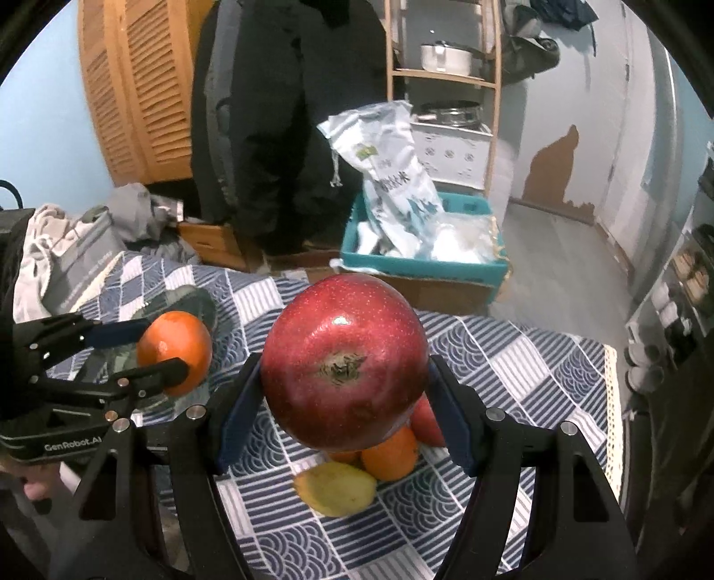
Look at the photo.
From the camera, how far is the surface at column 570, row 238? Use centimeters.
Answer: Approximately 112.9 cm
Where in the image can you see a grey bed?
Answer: Not visible
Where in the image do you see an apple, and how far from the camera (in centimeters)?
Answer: column 344, row 362, 8.3 cm
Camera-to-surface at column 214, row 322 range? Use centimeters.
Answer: Approximately 36.5 cm
